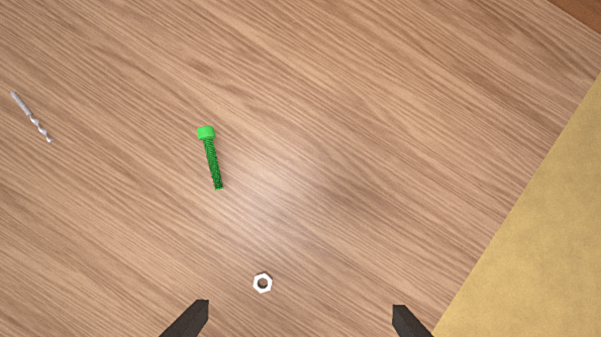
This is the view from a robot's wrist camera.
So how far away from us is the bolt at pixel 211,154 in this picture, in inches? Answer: 11.8 in
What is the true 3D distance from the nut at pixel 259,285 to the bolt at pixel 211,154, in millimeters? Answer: 157 mm
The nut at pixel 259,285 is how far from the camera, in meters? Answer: 0.303 m
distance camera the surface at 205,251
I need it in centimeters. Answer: 30.9 cm
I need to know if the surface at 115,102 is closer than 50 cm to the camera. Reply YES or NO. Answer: YES
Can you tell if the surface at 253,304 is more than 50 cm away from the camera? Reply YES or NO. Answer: NO
